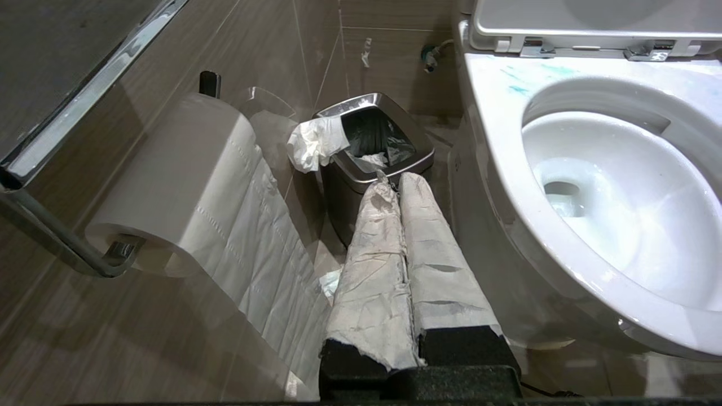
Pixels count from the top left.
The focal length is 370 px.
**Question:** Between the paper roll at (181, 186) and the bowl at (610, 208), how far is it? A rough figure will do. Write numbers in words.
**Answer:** Sixty-seven centimetres

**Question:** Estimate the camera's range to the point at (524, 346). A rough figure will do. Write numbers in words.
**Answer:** Seventy-six centimetres

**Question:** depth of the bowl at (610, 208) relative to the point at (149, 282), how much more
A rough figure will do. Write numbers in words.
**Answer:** Thirty-one centimetres

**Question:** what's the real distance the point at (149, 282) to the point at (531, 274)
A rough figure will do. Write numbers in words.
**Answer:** Forty-four centimetres

